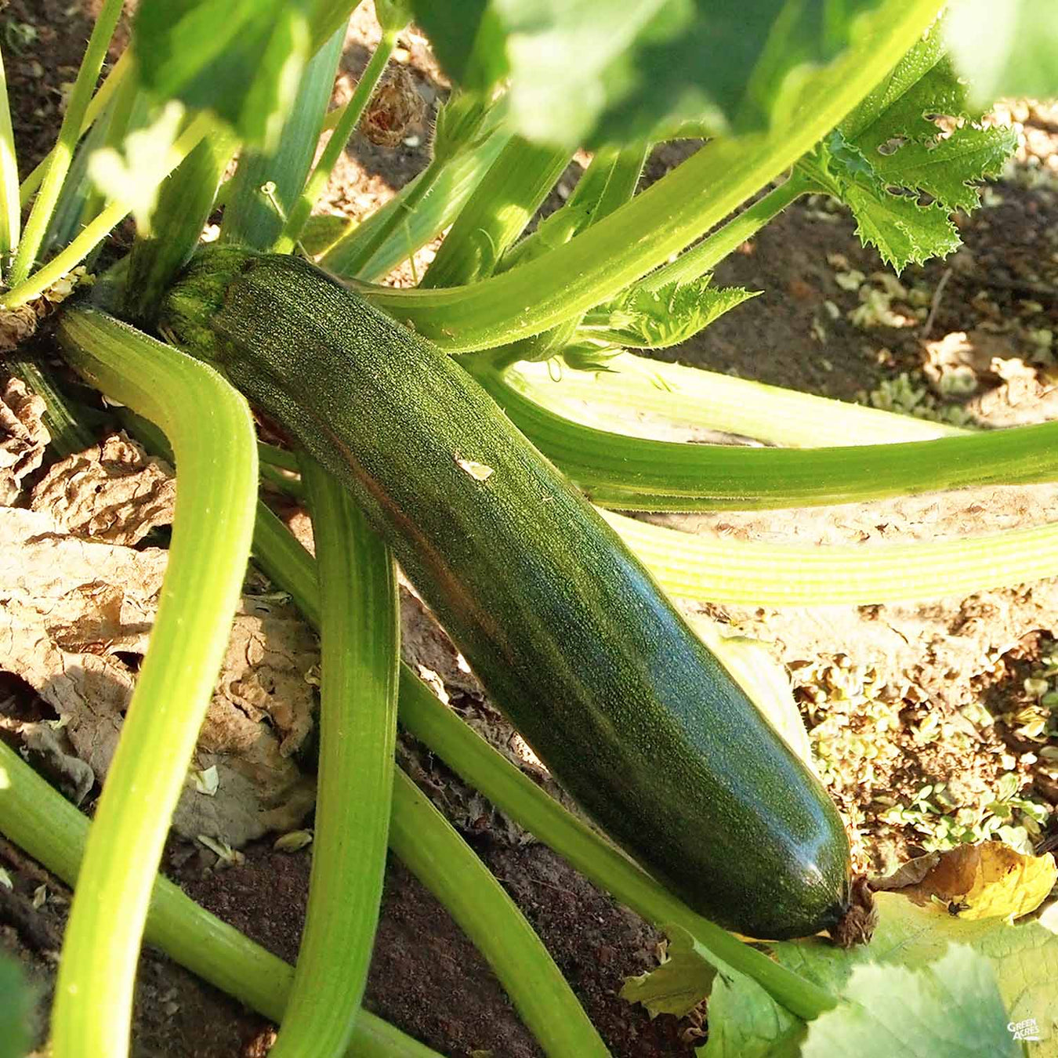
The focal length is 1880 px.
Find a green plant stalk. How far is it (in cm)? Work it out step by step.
Location: (534, 804)
Edge pixels: (254, 550), (813, 1016)
Size in the image = √((813 - 254)² + (1016 - 550)²) = 728 px
Actual size ≈ 19.9 cm
Depth = focal length · actual size / size in the image = 1880 · 19.9 / 728 = 51.4 cm
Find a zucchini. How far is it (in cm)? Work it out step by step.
Location: (531, 596)
Edge pixels: (219, 247), (833, 924)
Size in the image = √((833 - 219)² + (924 - 247)²) = 914 px
Actual size ≈ 24.0 cm
Depth = focal length · actual size / size in the image = 1880 · 24.0 / 914 = 49.4 cm
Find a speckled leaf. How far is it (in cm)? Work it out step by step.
Location: (911, 157)
Edge pixels: (882, 255), (940, 24)
Size in the image = √((940 - 882)² + (255 - 24)²) = 238 px
Actual size ≈ 6.3 cm
Depth = focal length · actual size / size in the image = 1880 · 6.3 / 238 = 49.8 cm
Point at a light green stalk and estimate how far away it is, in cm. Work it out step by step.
Location: (85, 124)
Edge pixels: (19, 200), (132, 59)
Size in the image = √((132 - 19)² + (200 - 59)²) = 181 px
Actual size ≈ 5.2 cm
Depth = focal length · actual size / size in the image = 1880 · 5.2 / 181 = 54.0 cm
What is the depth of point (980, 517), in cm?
69.1
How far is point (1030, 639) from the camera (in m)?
0.677
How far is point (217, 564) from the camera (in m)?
0.395
